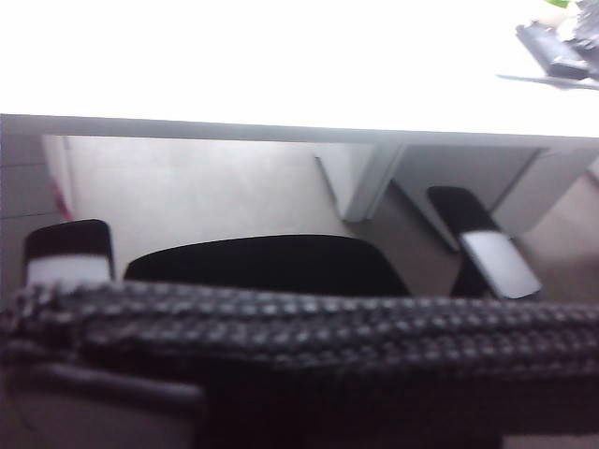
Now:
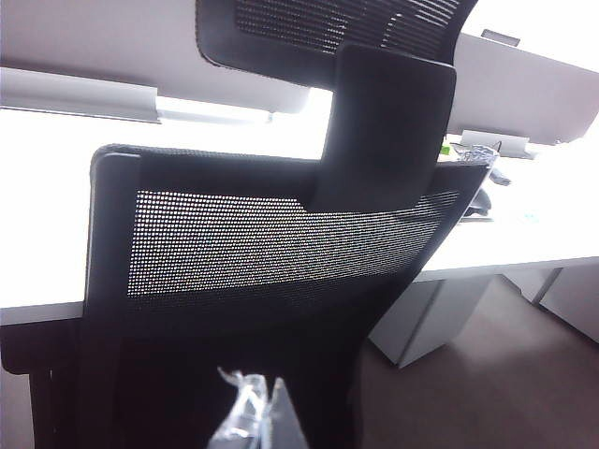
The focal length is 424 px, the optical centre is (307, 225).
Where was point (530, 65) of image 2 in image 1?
out of view
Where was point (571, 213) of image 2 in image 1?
out of view
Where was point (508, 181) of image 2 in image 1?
out of view
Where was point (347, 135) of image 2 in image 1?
out of view
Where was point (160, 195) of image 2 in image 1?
out of view
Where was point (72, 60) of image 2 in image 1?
out of view
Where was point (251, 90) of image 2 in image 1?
out of view
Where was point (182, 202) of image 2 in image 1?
out of view
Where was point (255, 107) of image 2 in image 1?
out of view
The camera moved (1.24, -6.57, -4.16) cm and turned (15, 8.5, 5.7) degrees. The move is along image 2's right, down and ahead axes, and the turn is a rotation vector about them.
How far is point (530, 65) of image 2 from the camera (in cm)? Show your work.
In image 1: out of view, so can't triangulate
Depth ≈ 156.9 cm
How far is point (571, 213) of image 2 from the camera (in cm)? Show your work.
In image 1: out of view, so can't triangulate
Depth ≈ 122.4 cm
